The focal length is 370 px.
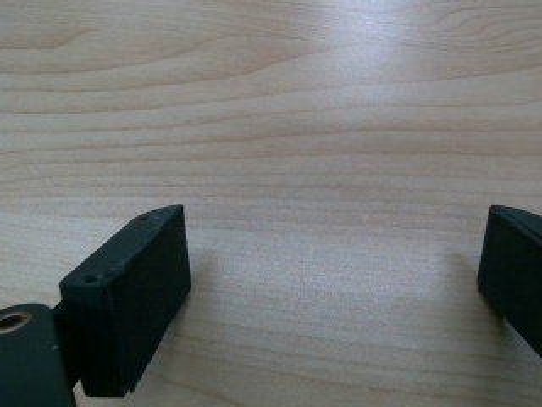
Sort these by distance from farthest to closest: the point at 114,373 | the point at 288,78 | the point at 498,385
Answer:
the point at 288,78
the point at 498,385
the point at 114,373

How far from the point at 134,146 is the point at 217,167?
0.031 m

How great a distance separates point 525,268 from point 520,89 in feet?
0.309

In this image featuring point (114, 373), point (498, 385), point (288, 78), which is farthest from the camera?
point (288, 78)

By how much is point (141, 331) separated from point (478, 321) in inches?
3.30

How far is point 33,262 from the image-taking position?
0.372 feet

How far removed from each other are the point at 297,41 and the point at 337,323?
0.112 meters

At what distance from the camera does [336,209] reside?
0.373 feet

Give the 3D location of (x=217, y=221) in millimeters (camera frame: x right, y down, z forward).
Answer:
(-16, 5, 115)

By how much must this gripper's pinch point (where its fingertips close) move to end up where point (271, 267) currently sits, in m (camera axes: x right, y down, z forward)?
(-0.019, 0.012, -0.004)

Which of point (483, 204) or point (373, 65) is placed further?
point (373, 65)

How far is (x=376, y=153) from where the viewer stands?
0.122 meters

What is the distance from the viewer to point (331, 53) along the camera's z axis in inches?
5.75

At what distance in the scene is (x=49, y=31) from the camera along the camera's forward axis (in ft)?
0.535

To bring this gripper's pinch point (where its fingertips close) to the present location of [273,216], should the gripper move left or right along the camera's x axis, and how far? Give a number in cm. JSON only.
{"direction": "left", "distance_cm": 1.8}

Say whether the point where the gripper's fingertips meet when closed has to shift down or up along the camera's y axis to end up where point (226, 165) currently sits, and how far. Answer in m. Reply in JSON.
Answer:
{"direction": "up", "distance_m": 0.019}

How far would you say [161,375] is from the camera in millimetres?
96

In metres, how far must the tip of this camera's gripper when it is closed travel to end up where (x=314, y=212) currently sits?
0.007

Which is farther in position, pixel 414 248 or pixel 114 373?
pixel 414 248

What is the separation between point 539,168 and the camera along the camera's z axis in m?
0.114

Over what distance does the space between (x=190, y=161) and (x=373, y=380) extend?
8.6 centimetres

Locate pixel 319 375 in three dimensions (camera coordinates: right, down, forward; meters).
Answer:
(0.012, 0.044, 0.092)

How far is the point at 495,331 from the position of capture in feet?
0.305

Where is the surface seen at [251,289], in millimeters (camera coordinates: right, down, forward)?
(-5, 24, 104)

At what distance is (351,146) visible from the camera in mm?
124

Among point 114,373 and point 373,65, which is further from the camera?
point 373,65

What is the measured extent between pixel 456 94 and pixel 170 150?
106 millimetres
